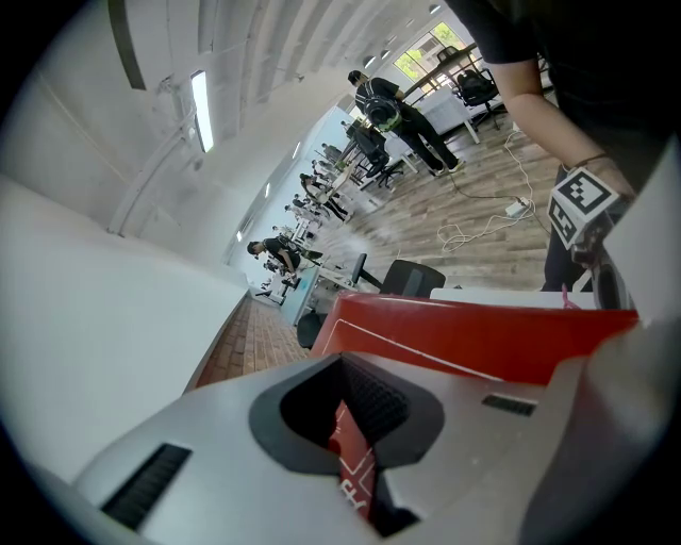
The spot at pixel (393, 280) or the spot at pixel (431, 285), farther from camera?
spot at pixel (393, 280)
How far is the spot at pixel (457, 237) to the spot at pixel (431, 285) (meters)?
0.92
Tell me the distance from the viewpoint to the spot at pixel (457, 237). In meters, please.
1.40
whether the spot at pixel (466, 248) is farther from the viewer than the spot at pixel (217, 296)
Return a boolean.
True
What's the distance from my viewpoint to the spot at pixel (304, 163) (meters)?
3.81
